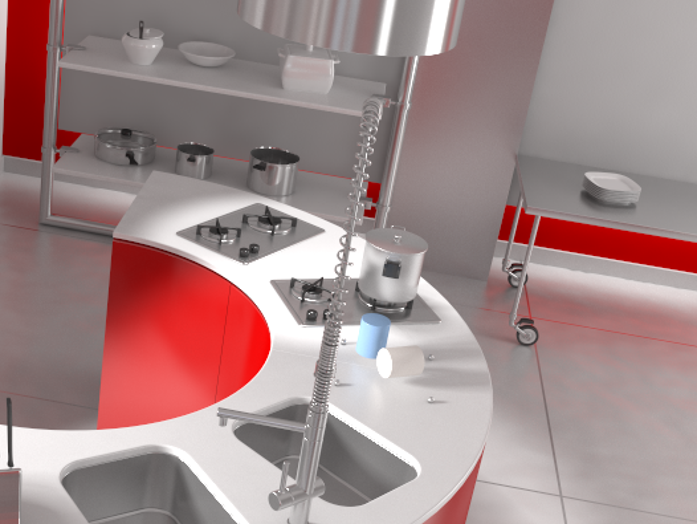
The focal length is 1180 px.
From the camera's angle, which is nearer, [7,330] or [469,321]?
[7,330]

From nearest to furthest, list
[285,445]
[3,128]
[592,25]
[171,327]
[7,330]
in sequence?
[285,445] < [171,327] < [7,330] < [592,25] < [3,128]

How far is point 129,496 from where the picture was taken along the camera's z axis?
2.71m

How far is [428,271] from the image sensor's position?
607cm

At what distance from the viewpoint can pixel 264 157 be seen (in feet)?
18.7

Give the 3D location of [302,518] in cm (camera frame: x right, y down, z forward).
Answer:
(-10, 54, 247)

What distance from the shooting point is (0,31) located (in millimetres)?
5985

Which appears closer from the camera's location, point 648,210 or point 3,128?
point 648,210

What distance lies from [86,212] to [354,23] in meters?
3.25

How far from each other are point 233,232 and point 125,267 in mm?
374

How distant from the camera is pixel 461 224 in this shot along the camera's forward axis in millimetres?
5959

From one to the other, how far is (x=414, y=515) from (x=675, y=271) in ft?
13.4

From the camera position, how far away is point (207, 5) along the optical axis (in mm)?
5667

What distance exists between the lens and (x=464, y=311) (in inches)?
225

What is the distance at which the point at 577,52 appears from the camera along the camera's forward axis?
18.6 ft

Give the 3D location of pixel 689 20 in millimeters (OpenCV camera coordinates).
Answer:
(1555, -1103, 5570)

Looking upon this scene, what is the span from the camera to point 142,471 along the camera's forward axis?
107 inches

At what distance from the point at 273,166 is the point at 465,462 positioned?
285 centimetres

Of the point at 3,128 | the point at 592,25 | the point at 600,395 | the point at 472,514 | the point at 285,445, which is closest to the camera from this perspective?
the point at 285,445

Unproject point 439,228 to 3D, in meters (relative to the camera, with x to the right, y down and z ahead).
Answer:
(0.45, -0.17, 5.98)

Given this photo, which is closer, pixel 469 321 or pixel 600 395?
pixel 600 395

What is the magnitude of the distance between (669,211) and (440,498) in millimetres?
3050

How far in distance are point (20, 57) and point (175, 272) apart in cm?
290
